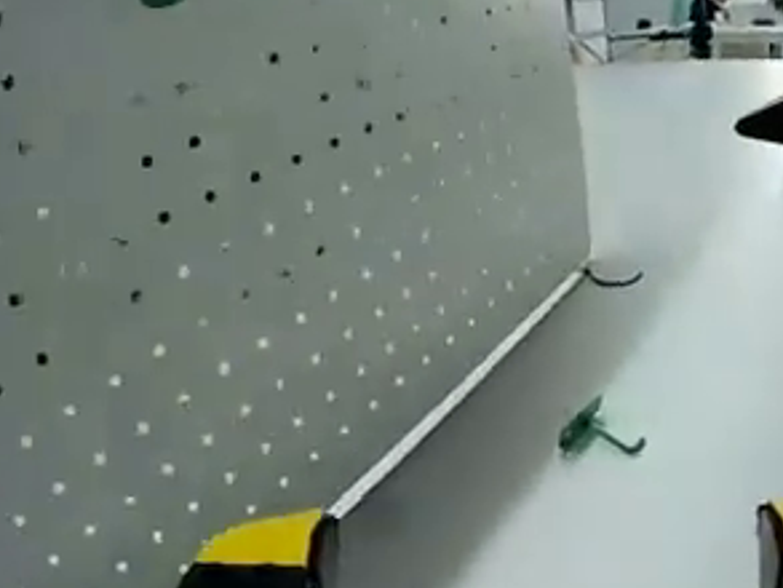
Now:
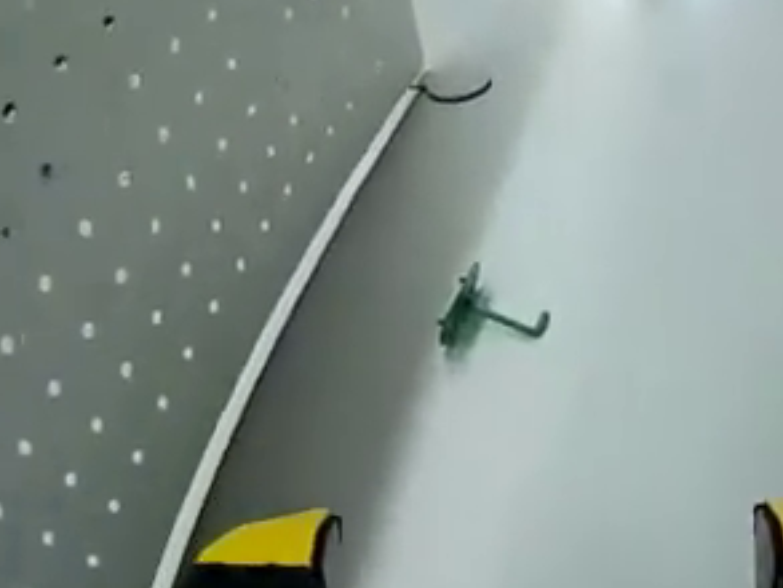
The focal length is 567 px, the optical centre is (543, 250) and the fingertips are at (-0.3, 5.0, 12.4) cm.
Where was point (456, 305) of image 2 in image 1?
[577, 423]
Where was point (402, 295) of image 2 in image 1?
[537, 415]
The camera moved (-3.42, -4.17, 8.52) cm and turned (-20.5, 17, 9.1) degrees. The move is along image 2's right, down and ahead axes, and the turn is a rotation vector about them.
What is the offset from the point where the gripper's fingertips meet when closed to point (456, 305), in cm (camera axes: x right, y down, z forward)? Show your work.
Same point in image 1: (577, 423)
Lens distortion: small
Without the rotation = (577, 423) rotated by (20.5, -17, -9.1) degrees = (418, 222)
Shift in y = 222 - 305 = -83 px
Pixels from centre = 222 - 250 = -28 px
Depth = (focal length · move down - pixels from centre · move ahead) / shift = (567 · (-4.17) - (-28) · 8.52) / (-83) = (-2364.39 - (-238.56)) / (-83) = -2125.83 / (-83) = 25.6 cm
Right of the camera = (x - centre x) · depth / focal length = (456 - 543) · 25.6 / 567 = -3.9 cm
Down from the camera = (y - centre y) · depth / focal length = (305 - 250) · 25.6 / 567 = 2.5 cm
Offset = (right, down, depth) - fingertips = (-3.9, 2.5, 25.6) - (-0.3, 5.0, 12.4) = (-3.6, -2.5, 13.2) cm
Between the fingers? no
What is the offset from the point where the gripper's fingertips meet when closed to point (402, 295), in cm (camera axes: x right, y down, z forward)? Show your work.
Same point in image 1: (537, 415)
Lens distortion: small
Without the rotation = (537, 415) rotated by (20.5, -17, -9.1) degrees = (376, 222)
Shift in y = 222 - 295 = -73 px
Pixels from centre = 222 - 250 = -28 px
Depth = (focal length · move down - pixels from centre · move ahead) / shift = (567 · (-4.17) - (-28) · 8.52) / (-73) = (-2364.39 - (-238.56)) / (-73) = -2125.83 / (-73) = 29.1 cm
Right of the camera ≈ -7.4 cm
Down from the camera ≈ 2.3 cm
Offset = (right, down, depth) - fingertips = (-7.4, 2.3, 29.1) - (-0.3, 5.0, 12.4) = (-7.1, -2.7, 16.7) cm
Between the fingers? no
